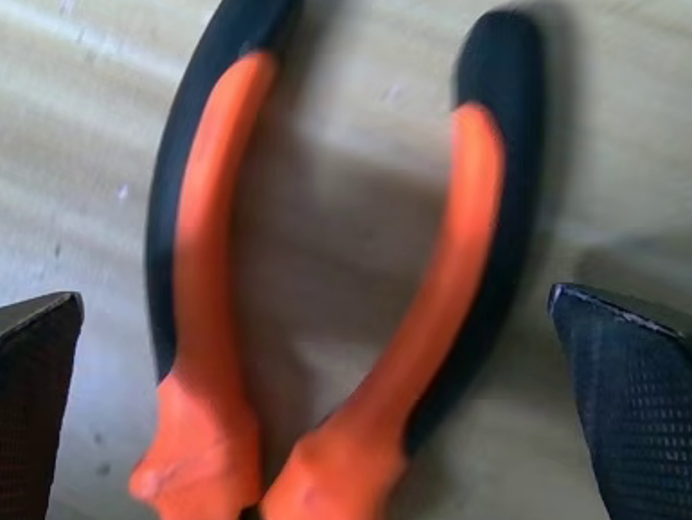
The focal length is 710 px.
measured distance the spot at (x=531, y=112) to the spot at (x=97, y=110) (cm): 7.3
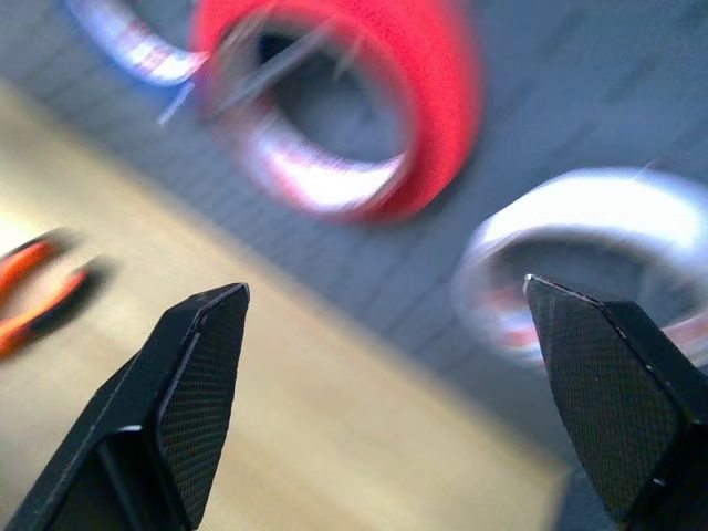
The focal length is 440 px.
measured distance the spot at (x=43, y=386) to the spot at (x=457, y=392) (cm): 29.0
